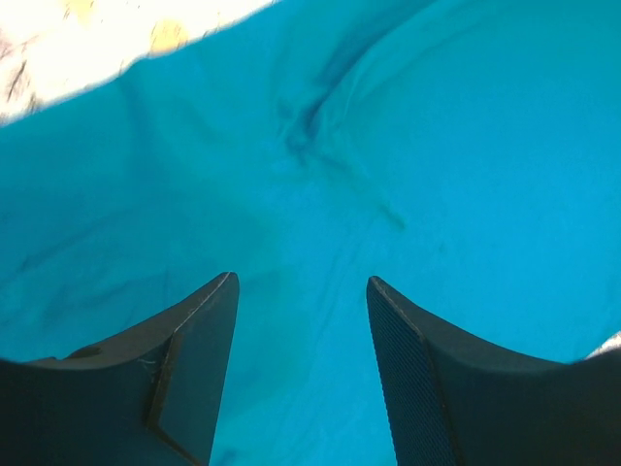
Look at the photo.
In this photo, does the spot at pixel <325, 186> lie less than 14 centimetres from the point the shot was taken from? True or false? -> False.
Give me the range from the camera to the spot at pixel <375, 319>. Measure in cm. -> About 13.0 centimetres.
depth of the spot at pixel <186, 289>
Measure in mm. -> About 192 millimetres.
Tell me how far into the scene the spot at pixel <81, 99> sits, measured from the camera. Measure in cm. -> About 16.3 centimetres.
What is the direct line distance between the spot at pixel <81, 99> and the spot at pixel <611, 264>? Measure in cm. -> About 40.2 centimetres.
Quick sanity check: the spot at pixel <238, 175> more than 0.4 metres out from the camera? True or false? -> False.
